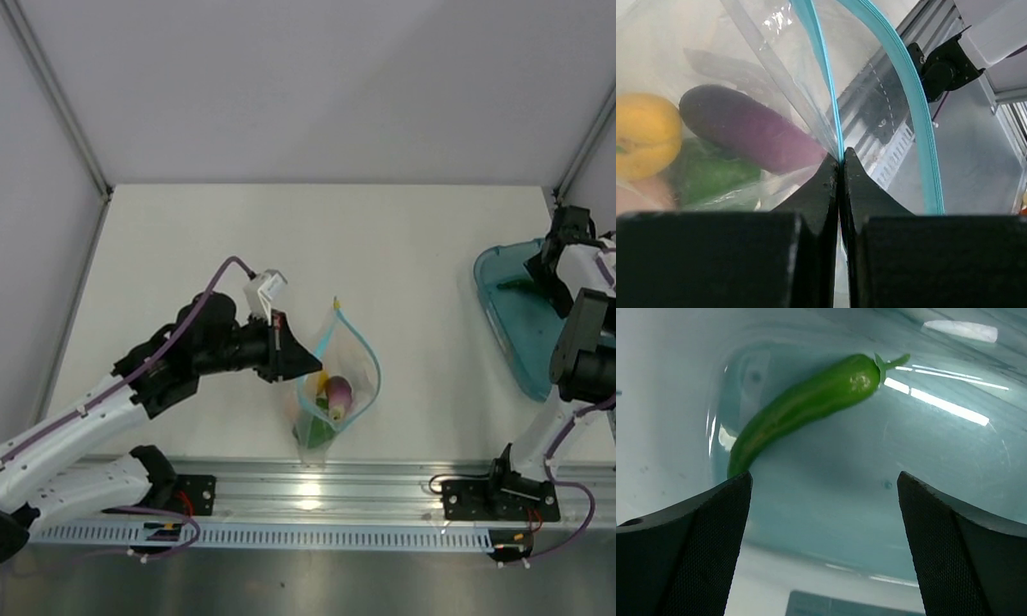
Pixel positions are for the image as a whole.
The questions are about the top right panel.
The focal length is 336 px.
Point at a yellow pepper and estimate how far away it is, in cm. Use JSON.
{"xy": [631, 136], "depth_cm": 27.8}
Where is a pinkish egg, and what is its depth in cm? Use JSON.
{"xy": [631, 198], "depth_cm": 28.2}
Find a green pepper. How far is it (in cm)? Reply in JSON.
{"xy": [709, 174], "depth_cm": 30.8}
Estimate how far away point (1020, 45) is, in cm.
39.0
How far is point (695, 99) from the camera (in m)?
0.31
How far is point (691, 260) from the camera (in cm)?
3.2
